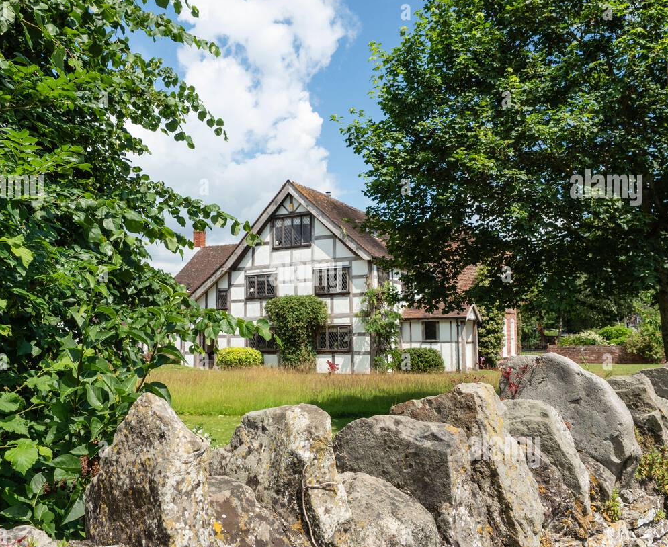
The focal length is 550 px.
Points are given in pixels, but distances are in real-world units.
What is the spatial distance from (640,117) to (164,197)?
1094 centimetres

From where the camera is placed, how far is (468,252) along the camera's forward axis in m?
13.0

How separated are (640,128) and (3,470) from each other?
12.5 m

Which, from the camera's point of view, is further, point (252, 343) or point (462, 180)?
point (252, 343)

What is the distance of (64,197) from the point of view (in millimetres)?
2882

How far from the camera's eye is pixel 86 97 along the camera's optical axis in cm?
351

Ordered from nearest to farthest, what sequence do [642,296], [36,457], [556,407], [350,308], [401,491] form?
[36,457] < [401,491] < [556,407] < [642,296] < [350,308]

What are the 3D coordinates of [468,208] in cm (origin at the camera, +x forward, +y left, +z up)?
(1231, -294, 141)

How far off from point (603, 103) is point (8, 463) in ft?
37.6

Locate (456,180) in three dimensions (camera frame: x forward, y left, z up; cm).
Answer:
(1199, -261, 198)

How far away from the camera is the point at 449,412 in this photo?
2.68 metres

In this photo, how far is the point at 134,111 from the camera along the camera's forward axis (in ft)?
14.3

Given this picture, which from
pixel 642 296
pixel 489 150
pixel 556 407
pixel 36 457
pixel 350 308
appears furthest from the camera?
pixel 350 308

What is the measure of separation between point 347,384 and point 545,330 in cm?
4656

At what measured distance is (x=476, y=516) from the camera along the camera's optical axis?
240 cm

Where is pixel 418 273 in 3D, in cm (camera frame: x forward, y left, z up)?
(1352, -205, -1)

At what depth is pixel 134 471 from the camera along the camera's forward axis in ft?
4.95

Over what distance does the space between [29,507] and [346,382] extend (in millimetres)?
13115

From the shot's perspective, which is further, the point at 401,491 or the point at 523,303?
the point at 523,303

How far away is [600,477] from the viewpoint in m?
3.45

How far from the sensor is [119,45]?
407 centimetres

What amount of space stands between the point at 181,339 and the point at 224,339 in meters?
26.4

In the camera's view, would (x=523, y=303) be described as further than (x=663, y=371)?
Yes
